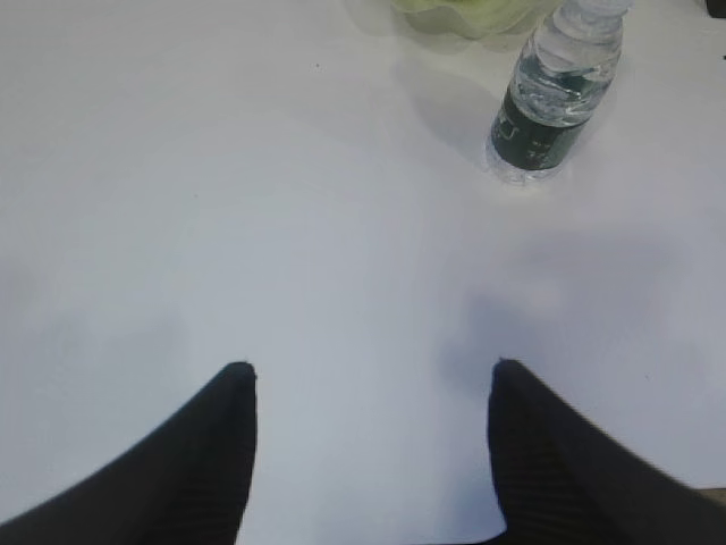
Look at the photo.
**How far in the gripper's pointing direction does the bottle at [563, 76] lie beyond the fingertips? Tell me briefly.**
23.9cm more.

**Should you shift left or right to be lined up with the bottle at [563, 76]? Tell me briefly.**
Looks like right.

**In this camera frame, is the bottle at [563, 76] above or below where the gripper is pointing, i.e. should it move up or down? Tell me briefly.**
Up in the wrist-cam view.

